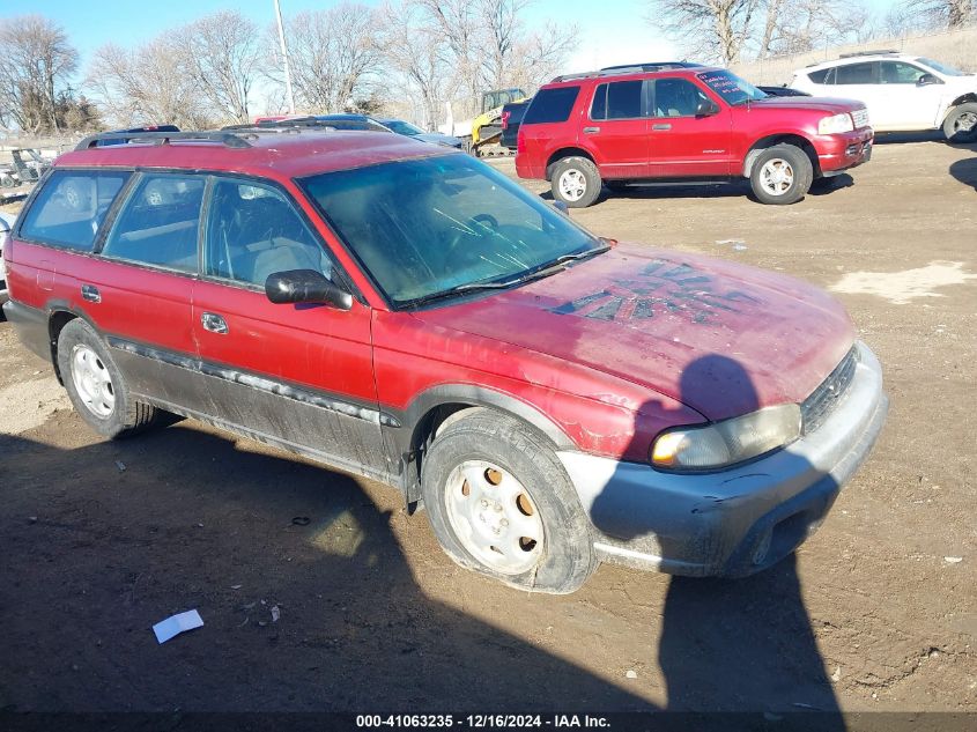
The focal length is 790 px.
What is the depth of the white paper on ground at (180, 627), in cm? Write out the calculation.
Edge pixels: (154, 635), (200, 615)
True size ≈ 20.3 cm
Size in pixels = √((200 − 154)² + (635 − 615)²) = 50 px
Distance = focal length × true size / size in pixels = 790 × 20.3 / 50 = 320.7 cm
